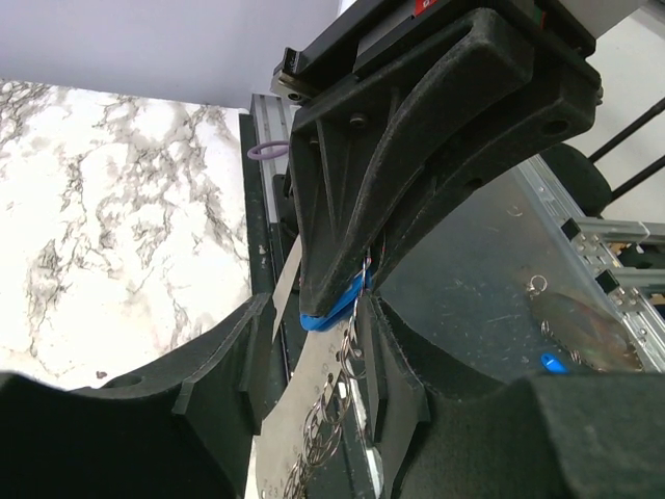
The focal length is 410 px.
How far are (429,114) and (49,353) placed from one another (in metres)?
0.394

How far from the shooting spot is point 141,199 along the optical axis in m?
0.499

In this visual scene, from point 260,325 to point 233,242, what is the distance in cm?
38.4

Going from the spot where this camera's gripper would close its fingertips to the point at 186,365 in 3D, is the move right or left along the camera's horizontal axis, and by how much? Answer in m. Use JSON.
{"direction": "left", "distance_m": 0.024}

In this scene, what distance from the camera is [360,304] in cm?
15.8

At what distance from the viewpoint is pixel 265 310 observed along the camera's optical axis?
133 mm

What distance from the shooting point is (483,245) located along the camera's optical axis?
61.9 cm

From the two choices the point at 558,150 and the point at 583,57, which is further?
the point at 558,150

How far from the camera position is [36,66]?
58.8cm

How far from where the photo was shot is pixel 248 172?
0.584 metres

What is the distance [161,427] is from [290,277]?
0.157m

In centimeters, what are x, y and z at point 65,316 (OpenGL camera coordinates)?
(-25.7, -5.9, -38.4)

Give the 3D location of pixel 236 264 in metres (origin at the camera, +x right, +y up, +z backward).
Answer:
(-0.116, -0.012, -0.475)

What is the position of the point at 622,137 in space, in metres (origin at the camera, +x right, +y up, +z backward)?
(0.951, 0.387, -1.334)

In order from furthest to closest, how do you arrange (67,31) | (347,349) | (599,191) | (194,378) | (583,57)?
(599,191), (67,31), (347,349), (583,57), (194,378)

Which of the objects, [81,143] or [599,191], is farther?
[599,191]

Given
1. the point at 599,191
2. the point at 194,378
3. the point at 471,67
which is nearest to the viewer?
the point at 194,378

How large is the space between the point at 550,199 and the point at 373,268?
72.6 cm

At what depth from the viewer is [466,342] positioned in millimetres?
493

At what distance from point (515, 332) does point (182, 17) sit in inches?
25.05

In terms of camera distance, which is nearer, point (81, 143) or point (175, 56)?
point (81, 143)

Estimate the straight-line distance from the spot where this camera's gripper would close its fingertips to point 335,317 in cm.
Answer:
2.3

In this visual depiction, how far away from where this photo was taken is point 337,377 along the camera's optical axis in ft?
0.527

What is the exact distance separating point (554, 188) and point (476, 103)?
786 mm

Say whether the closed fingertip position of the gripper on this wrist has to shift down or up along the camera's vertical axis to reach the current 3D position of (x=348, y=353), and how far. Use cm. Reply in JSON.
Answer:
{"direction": "down", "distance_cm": 2.1}

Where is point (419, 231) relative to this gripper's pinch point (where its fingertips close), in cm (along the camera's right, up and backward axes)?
(3.8, 2.8, -0.4)

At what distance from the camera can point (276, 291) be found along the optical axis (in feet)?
0.745
